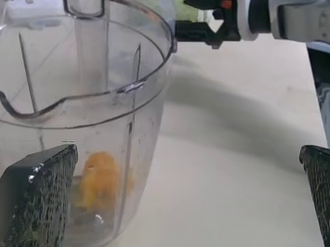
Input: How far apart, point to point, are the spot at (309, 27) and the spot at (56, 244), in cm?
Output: 37.3
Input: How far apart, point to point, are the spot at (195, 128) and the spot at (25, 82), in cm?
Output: 21.3
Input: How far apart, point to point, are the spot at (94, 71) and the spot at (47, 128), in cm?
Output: 12.6
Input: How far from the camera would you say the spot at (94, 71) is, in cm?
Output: 28.0
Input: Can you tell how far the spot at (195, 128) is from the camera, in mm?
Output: 423
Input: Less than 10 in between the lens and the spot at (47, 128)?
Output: Yes
